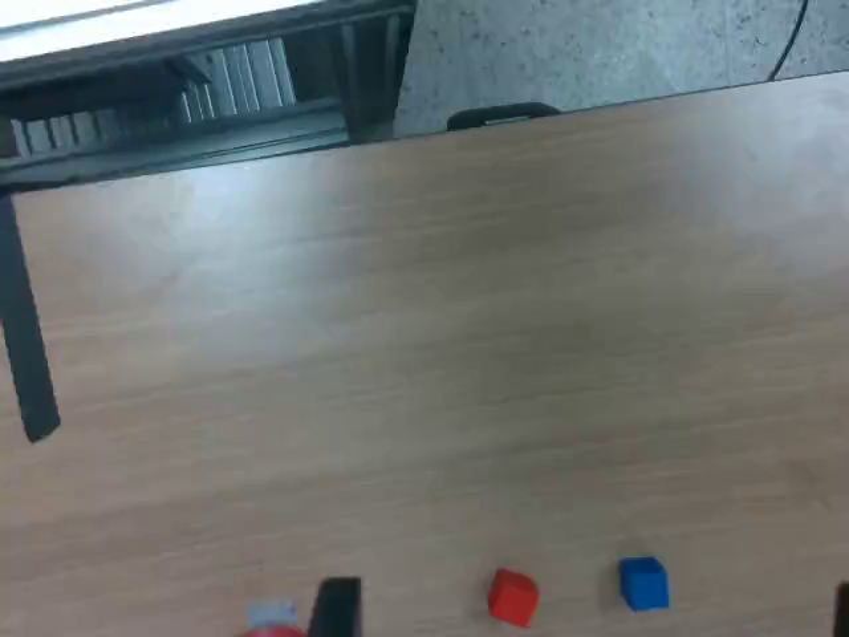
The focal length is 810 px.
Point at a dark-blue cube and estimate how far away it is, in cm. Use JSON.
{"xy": [644, 583], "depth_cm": 54.0}
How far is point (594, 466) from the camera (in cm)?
55.6
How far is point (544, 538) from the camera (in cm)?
55.9
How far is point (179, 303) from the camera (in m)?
0.528
